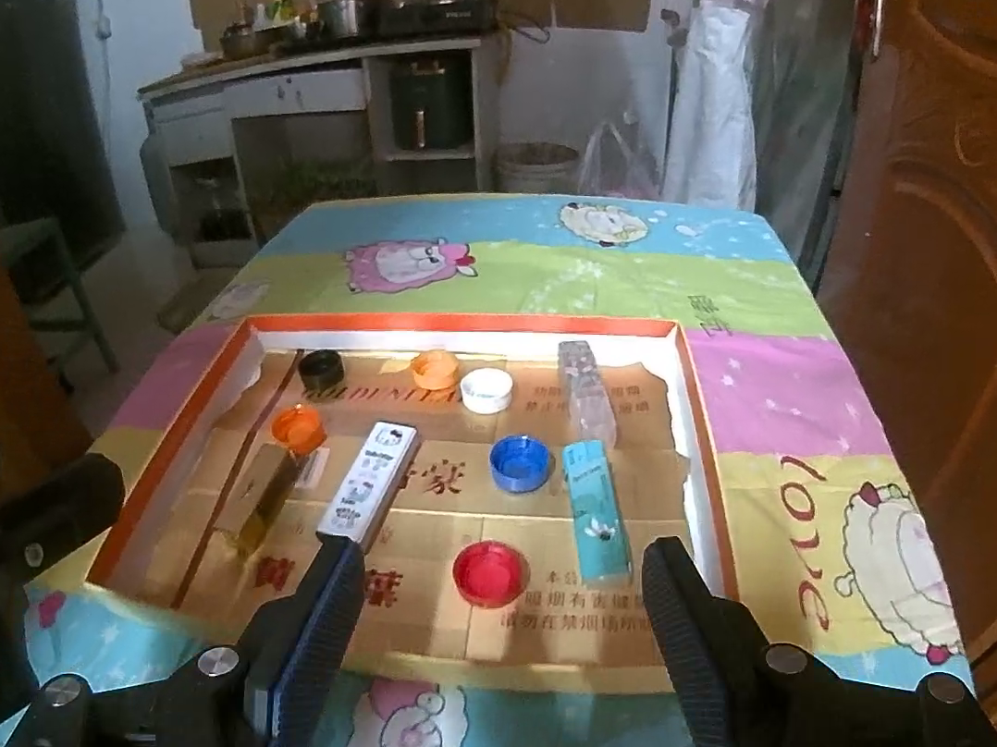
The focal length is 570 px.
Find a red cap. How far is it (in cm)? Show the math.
Location: (487, 571)
Opposite edges: (452, 575), (529, 575)
Apparent size = 529 − 452 = 77 px
Actual size ≈ 3.4 cm
Depth = focal length × actual size ÷ apparent size = 570 × 3.4 ÷ 77 = 25.2 cm
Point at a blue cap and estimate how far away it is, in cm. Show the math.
Location: (520, 460)
Opposite edges: (489, 465), (552, 465)
Apparent size = 552 − 489 = 63 px
Actual size ≈ 3.3 cm
Depth = focal length × actual size ÷ apparent size = 570 × 3.3 ÷ 63 = 29.9 cm
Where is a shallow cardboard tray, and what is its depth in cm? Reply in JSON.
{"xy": [694, 403], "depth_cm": 30.4}
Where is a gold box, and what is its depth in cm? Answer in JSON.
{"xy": [264, 495], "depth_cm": 27.3}
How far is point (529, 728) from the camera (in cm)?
20.0
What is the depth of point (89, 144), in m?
2.011
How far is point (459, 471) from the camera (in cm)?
30.0
